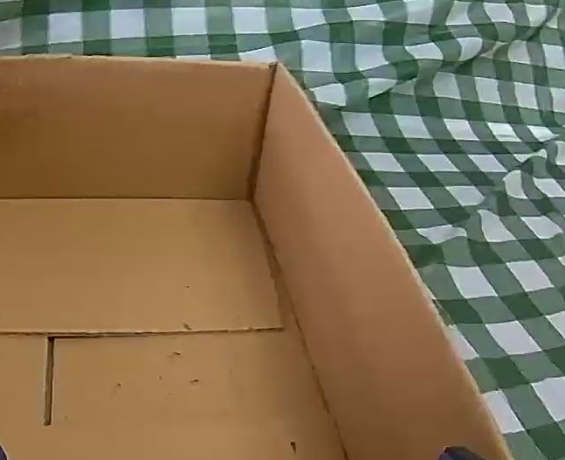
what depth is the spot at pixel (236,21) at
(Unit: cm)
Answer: 64.3
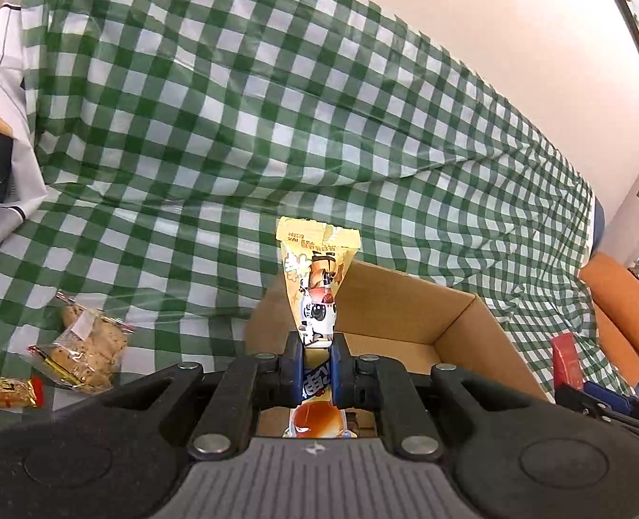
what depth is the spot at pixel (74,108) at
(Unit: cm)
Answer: 36.1
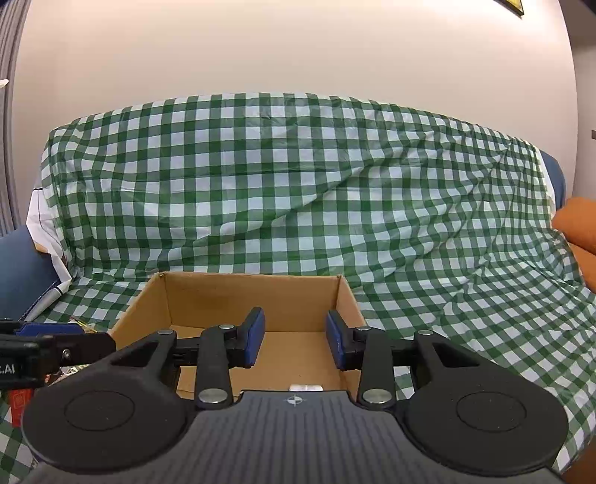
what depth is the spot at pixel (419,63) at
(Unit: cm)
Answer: 70.9
